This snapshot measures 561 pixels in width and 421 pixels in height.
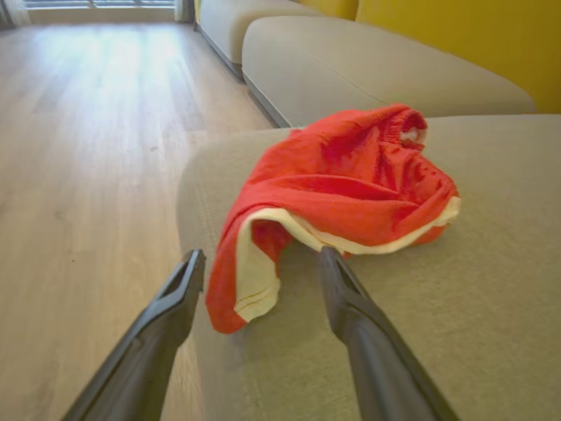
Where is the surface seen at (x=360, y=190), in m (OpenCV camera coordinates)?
(0.063, -0.015, 0.236)

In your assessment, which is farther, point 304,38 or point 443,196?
point 304,38

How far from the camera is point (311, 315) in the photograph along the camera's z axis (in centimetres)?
21.3

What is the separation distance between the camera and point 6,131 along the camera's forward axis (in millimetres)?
1081

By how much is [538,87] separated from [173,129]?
4.100ft

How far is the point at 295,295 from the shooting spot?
225 mm

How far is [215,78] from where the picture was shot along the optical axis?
1748 millimetres

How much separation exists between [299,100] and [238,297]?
0.881 m

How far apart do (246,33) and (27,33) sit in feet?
7.850

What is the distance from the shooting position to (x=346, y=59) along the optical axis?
830 millimetres

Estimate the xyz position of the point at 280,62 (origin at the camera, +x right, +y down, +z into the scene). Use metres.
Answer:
(-0.001, -0.549, 1.080)

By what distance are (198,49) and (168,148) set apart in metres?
1.543

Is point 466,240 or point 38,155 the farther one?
point 38,155

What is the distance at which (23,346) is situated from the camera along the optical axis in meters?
0.501

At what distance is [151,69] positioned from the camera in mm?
1783

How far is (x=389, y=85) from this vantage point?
0.691 metres

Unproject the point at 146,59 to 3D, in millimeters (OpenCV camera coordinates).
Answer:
(-937, -1058, 1954)

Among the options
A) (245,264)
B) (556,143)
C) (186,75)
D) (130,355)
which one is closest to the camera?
(130,355)

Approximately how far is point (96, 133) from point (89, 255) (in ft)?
2.239

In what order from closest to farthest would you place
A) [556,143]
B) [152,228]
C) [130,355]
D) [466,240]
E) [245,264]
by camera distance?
[130,355], [245,264], [466,240], [556,143], [152,228]

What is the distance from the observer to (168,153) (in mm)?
1055

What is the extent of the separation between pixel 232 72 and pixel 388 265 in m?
1.874
